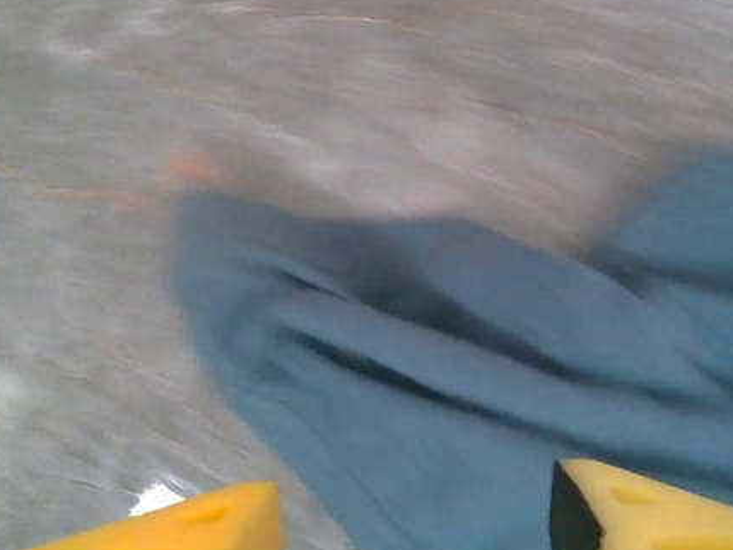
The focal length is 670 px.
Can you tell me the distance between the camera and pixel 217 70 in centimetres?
22.0

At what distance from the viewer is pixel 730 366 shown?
7.89 inches

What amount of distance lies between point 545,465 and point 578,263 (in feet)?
0.204

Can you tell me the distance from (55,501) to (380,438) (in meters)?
0.108

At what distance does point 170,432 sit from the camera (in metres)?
0.220

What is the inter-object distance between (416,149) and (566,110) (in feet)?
0.162

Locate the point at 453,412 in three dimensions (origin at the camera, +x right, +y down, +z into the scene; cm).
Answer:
(2.7, 4.2, 20.4)

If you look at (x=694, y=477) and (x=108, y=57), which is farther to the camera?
(x=108, y=57)

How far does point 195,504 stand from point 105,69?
0.183 metres

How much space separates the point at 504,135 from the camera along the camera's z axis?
21.0cm

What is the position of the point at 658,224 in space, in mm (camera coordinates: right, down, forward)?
(92, -16, 205)

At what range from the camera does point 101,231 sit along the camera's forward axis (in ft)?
0.734

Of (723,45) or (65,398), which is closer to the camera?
(723,45)

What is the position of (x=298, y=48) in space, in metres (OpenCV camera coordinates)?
(-0.022, -0.074, 0.218)

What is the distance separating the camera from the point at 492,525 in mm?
202

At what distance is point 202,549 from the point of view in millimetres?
73

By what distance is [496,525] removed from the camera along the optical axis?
20.2 centimetres

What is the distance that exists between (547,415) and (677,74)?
11.5 cm

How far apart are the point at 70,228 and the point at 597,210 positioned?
170 mm

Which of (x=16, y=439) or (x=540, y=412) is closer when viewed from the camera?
(x=540, y=412)

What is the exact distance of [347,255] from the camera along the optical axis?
0.704 feet
